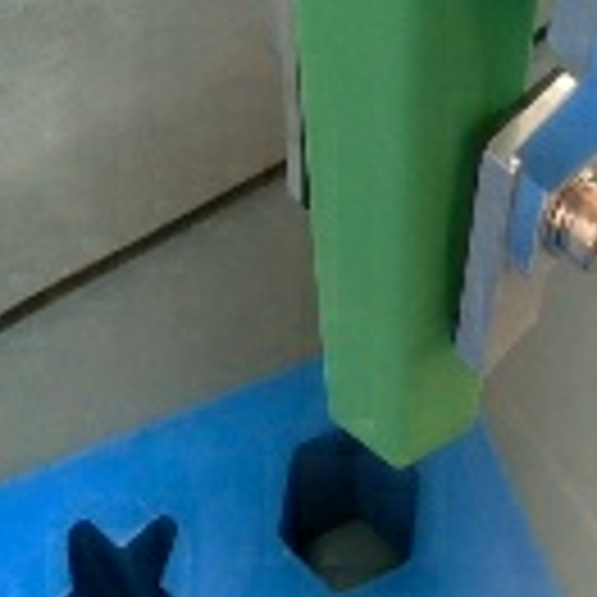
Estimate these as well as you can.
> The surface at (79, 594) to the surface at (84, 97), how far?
Roughly 169 millimeters.
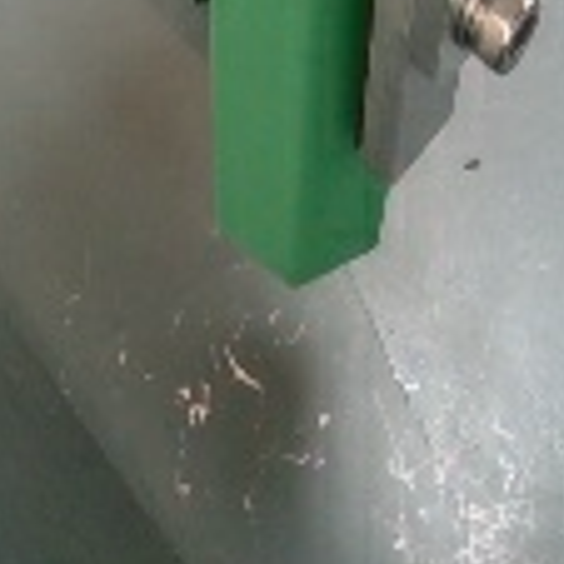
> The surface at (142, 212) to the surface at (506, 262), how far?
Roughly 112 millimeters.
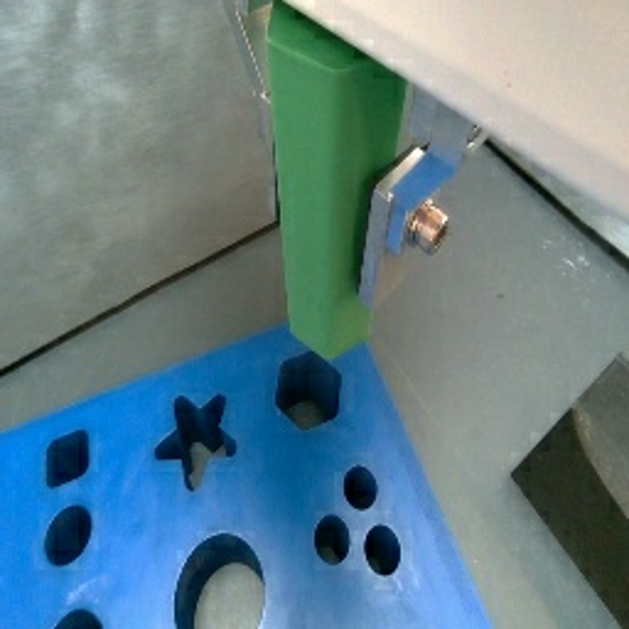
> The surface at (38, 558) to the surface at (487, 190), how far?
Roughly 449 millimeters.
